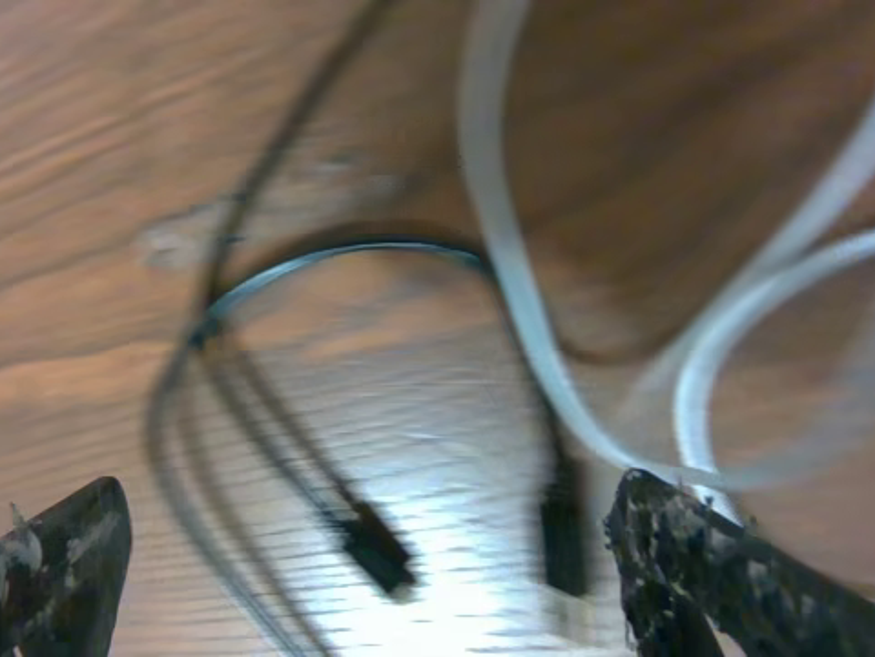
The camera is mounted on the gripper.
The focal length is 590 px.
Query: Looking at this photo, what's the depth of the small plug at (x=372, y=546)? A rough figure will do.
Result: I'd say 0.17 meters.
